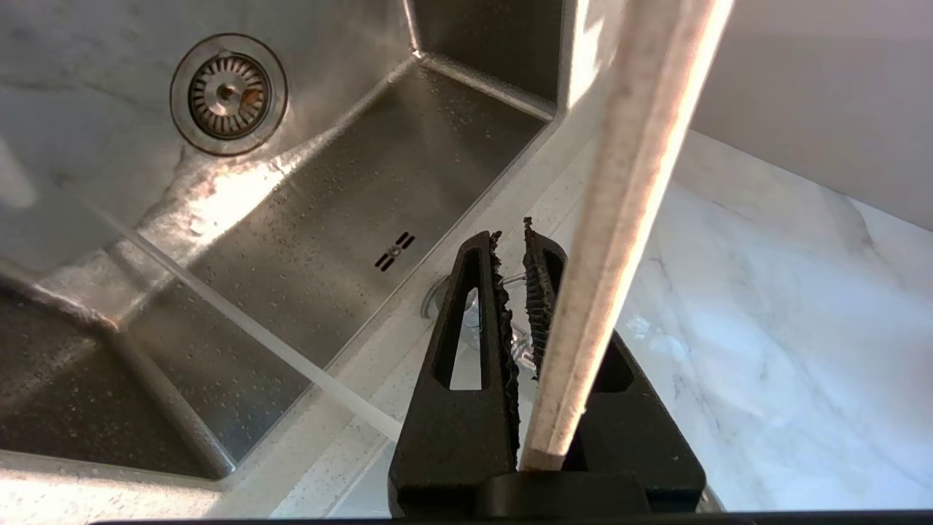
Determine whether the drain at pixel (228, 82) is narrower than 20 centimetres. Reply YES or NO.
YES.
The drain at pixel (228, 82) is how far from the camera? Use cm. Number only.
43.5
